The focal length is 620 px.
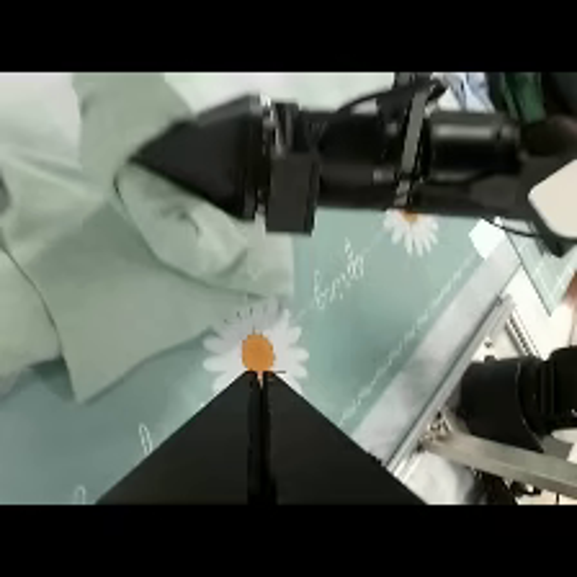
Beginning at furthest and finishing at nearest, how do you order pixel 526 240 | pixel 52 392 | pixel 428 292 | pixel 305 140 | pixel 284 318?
1. pixel 526 240
2. pixel 428 292
3. pixel 284 318
4. pixel 52 392
5. pixel 305 140

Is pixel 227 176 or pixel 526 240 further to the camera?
pixel 526 240

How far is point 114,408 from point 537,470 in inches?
15.04

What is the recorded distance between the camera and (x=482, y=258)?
0.842m

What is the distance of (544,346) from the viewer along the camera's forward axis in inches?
34.97

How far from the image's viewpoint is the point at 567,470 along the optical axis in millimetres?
550

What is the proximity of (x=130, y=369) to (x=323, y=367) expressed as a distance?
206 millimetres

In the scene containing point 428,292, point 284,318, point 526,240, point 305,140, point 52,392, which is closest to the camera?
point 305,140

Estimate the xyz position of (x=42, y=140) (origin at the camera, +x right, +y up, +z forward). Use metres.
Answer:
(-0.177, 0.124, 0.483)

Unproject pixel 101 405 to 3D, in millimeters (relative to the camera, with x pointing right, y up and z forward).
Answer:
(-124, -79, 458)

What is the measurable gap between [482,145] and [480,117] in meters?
0.020

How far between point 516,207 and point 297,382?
0.901 feet

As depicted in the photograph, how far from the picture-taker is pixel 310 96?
697mm

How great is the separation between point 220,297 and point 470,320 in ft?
1.252

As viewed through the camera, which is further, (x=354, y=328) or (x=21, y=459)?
(x=354, y=328)

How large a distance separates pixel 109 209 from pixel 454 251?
1.565ft

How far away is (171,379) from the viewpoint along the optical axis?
0.500m

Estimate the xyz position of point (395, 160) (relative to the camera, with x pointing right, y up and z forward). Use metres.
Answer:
(0.077, 0.083, 0.375)

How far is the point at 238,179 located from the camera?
0.373 metres

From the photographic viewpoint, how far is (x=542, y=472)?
558 millimetres

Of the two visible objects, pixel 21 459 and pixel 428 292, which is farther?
pixel 428 292

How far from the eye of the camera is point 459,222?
82.7 centimetres

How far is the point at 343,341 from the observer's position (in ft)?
2.085
